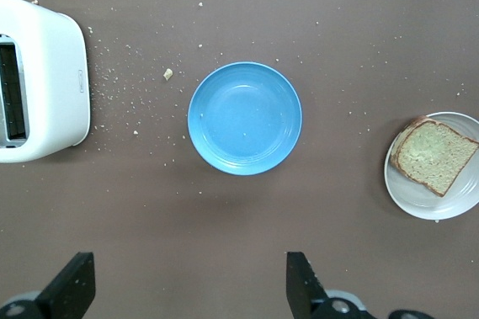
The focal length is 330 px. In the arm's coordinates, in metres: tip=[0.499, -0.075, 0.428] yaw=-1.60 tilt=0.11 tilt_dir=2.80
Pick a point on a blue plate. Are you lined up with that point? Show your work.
Blue plate: pixel (244, 115)
Where the gripper would land: (214, 124)
Offset right in the image ≈ 0.054 m
Offset up in the image ≈ 0.015 m
Image right, in the arm's axes = (cos(yaw), sin(yaw)) = (cos(-1.60), sin(-1.60)) = (-0.029, -1.000)
Image up, in the arm's axes = (-sin(yaw), cos(yaw)) = (1.000, -0.029)
Move = offset right × image right + offset up × image up = 0.054 × (-0.029, -1.000) + 0.015 × (1.000, -0.029) = (0.013, -0.054) m
New position = tip + move = (0.499, -0.075) + (0.013, -0.054) = (0.512, -0.129) m
Distance to move = √(0.013² + (-0.054)²) = 0.056 m
Lined up (within 0.02 m)? 0.056 ≥ 0.02, so no
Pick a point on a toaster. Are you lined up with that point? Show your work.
Toaster: pixel (33, 48)
Where the gripper would land: (214, 124)
Offset right in the image ≈ -0.231 m
Offset up in the image ≈ 0.126 m
Image right, in the arm's axes = (cos(yaw), sin(yaw)) = (cos(-1.60), sin(-1.60)) = (-0.029, -1.000)
Image up, in the arm's axes = (-sin(yaw), cos(yaw)) = (1.000, -0.029)
Move = offset right × image right + offset up × image up = -0.231 × (-0.029, -1.000) + 0.126 × (1.000, -0.029) = (0.133, 0.227) m
New position = tip + move = (0.499, -0.075) + (0.133, 0.227) = (0.632, 0.152) m
Distance to move = √(0.133² + 0.227²) = 0.263 m
Lined up (within 0.02 m)? 0.263 ≥ 0.02, so no
